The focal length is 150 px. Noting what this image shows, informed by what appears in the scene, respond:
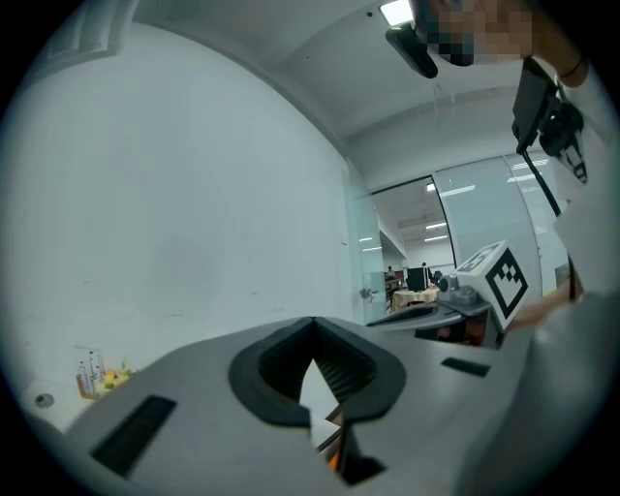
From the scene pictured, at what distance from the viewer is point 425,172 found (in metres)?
1.433

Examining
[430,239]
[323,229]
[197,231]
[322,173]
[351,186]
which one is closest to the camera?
[197,231]

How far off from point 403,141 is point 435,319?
2474mm

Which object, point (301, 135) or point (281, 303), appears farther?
point (301, 135)

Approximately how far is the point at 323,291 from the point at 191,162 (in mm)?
831

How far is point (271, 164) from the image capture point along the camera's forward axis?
0.659 meters

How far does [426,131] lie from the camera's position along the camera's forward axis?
4.630 ft

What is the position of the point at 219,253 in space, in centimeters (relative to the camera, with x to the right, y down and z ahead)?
(-29.5, 2.3, 43.2)

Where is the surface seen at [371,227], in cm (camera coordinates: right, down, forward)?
(63.4, -19.8, 143.4)

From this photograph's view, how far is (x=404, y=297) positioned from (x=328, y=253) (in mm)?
2242

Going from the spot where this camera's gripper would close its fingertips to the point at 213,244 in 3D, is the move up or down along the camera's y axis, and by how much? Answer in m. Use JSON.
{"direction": "up", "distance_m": 0.059}

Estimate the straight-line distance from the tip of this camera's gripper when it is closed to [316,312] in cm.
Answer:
68.1

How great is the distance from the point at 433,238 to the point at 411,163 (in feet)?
16.296

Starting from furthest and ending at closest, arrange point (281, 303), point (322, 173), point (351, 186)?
point (351, 186) > point (322, 173) > point (281, 303)

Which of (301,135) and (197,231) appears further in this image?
(301,135)

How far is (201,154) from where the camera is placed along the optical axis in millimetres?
399

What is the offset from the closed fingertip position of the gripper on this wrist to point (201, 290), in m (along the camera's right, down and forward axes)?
(-0.334, 0.078, 0.259)

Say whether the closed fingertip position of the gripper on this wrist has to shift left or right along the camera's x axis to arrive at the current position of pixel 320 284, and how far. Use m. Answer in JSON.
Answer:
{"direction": "right", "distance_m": 0.048}

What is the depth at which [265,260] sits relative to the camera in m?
0.563

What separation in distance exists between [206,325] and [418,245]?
6775mm

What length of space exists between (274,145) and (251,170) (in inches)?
10.04

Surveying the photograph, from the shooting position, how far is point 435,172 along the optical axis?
4.445 feet

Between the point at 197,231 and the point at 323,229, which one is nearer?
the point at 197,231

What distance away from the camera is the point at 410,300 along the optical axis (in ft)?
7.059

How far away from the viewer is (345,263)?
1031 mm

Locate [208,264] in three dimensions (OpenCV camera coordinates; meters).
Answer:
(-0.315, 0.058, 0.400)

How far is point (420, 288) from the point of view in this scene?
7.589 ft
